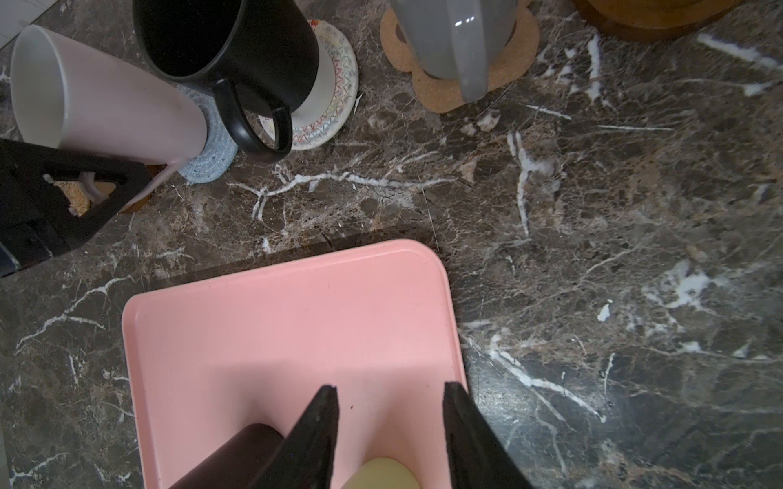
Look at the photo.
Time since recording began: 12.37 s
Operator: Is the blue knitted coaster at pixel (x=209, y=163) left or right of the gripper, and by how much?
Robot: Just about 18.2 cm left.
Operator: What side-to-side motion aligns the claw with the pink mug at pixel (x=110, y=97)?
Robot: Roughly 19.5 cm left for the pink mug at pixel (x=110, y=97).
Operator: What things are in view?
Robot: There are three mugs on coasters, a pink tray with two partly visible objects on it, a wooden item and black gripper parts.
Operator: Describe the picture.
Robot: A gripper's camera looks down at a dark marbled surface with a pink tray in front and several mugs standing on coasters behind it.
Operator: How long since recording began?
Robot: 12.37 s
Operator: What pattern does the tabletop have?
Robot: It has a dark brown and grey marbled pattern with white veins.
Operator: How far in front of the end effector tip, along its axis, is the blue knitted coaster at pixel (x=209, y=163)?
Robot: The blue knitted coaster at pixel (x=209, y=163): 22.4 cm.
